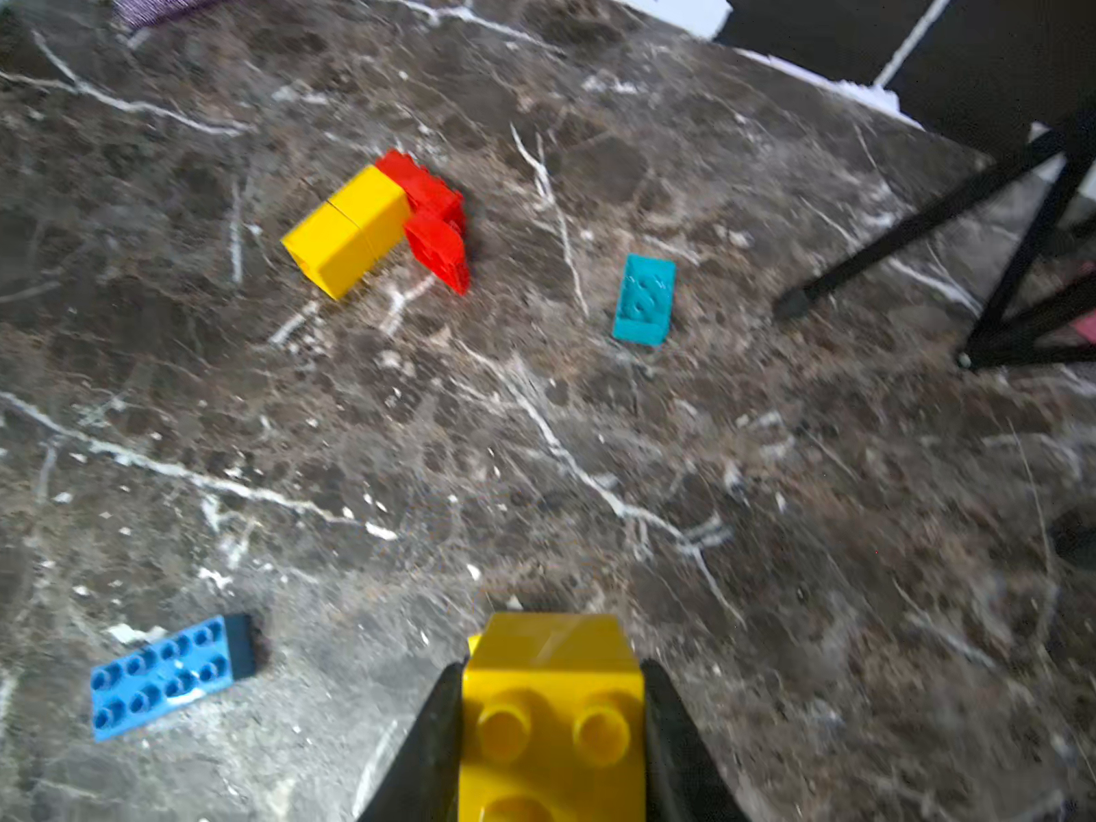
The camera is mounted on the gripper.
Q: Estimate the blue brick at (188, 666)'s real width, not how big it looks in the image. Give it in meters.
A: 0.031 m wide.
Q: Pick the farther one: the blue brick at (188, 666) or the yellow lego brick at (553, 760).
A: Farther: the blue brick
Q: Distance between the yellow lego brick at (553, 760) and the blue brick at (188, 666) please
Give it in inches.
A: It's about 9.4 in.
